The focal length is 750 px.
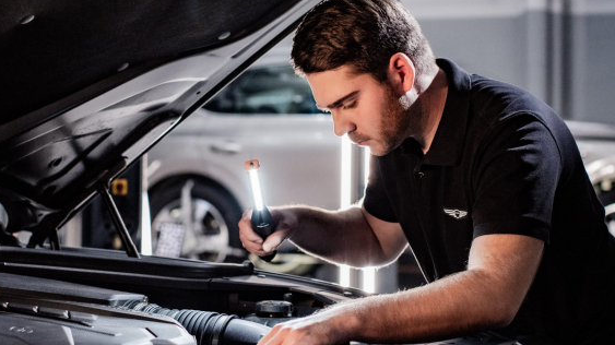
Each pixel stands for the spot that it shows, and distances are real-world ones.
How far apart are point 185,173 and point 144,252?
2.06 meters

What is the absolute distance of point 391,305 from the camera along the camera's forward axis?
1064 mm

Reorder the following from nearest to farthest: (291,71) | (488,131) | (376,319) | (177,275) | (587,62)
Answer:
(376,319), (488,131), (177,275), (291,71), (587,62)

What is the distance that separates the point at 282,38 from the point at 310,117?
9.55 ft

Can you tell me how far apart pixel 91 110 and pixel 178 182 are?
3.10 metres

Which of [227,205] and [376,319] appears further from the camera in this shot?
[227,205]

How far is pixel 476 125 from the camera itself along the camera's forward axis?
1306 millimetres

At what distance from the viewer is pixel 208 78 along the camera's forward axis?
161cm

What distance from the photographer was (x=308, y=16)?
133cm

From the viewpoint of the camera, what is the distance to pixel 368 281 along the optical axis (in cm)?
243

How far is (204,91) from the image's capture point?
167 cm

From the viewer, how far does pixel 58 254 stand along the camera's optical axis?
1596 mm

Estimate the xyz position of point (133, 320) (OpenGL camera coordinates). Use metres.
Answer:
(-0.27, -0.23, -1.15)

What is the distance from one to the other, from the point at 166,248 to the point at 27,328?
3.81ft

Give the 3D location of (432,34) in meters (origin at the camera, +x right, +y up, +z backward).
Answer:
(1.09, 1.21, -6.61)

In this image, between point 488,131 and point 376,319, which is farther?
point 488,131

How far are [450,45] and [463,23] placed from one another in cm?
21

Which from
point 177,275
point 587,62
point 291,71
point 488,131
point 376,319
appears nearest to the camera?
point 376,319

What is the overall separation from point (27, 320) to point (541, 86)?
19.2 ft

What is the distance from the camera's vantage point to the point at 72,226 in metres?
2.77

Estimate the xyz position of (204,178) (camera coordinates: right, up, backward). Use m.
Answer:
(-0.62, -0.04, -4.54)

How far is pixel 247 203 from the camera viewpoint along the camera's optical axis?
176 inches
